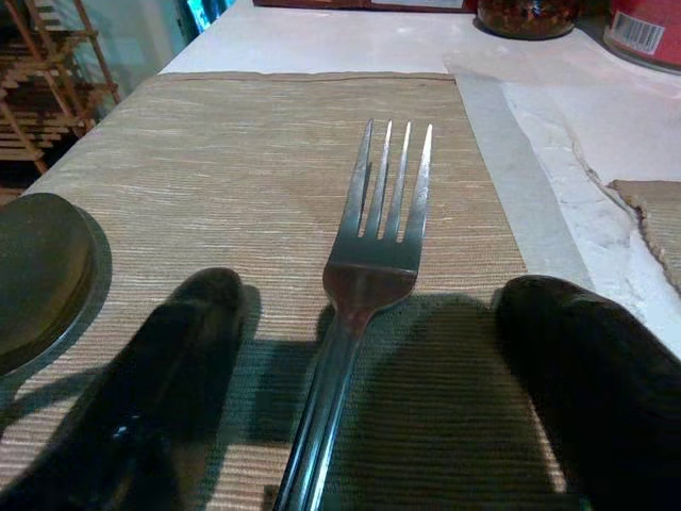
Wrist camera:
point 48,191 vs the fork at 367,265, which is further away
point 48,191
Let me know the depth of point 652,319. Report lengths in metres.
approximately 0.104 metres
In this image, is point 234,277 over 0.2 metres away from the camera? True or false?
false
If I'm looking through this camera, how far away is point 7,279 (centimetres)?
approximately 11.4 centimetres
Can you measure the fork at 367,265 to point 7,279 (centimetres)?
approximately 9.7 centimetres
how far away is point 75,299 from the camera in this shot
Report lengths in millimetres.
approximately 110 millimetres
